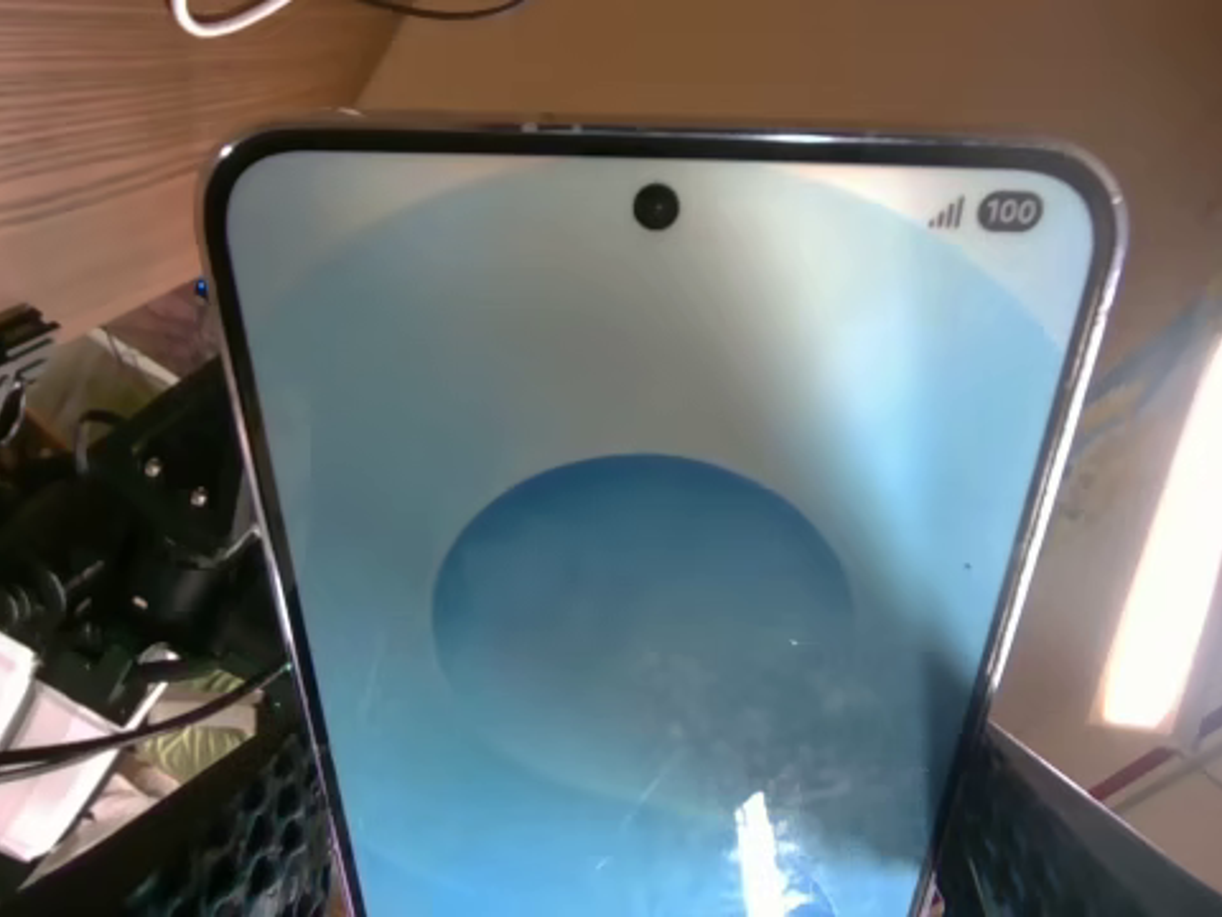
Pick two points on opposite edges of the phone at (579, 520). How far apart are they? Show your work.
True span ~ 7.0 cm
Endpoints: (263, 520), (1042, 520)
Apparent span = 1042 - 263 = 779 px
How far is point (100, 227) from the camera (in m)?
0.553
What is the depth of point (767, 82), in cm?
77.7
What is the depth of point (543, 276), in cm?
6.4
